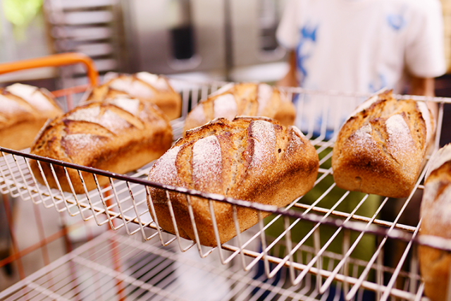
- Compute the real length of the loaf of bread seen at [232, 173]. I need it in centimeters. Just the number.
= 21.0
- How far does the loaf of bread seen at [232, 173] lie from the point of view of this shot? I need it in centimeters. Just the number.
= 67.8
